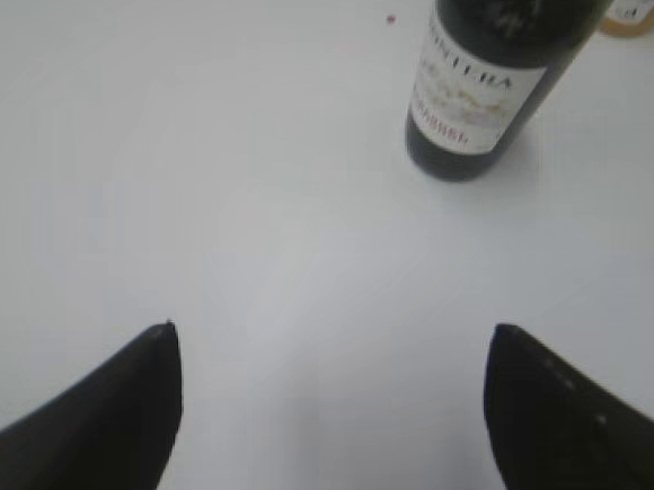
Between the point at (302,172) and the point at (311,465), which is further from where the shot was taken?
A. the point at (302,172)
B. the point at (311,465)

A.

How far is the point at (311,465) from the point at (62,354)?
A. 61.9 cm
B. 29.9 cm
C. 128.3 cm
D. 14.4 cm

D.

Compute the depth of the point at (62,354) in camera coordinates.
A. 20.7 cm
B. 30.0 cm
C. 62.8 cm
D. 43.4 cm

B.

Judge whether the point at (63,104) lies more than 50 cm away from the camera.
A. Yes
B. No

B.

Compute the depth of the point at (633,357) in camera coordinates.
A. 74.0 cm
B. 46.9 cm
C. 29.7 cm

C.

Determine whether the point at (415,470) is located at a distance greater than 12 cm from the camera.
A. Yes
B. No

A.

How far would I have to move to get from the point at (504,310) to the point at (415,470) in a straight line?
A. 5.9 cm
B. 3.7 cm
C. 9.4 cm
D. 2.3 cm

C.

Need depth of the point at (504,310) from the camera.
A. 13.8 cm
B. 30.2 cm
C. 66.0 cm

B.

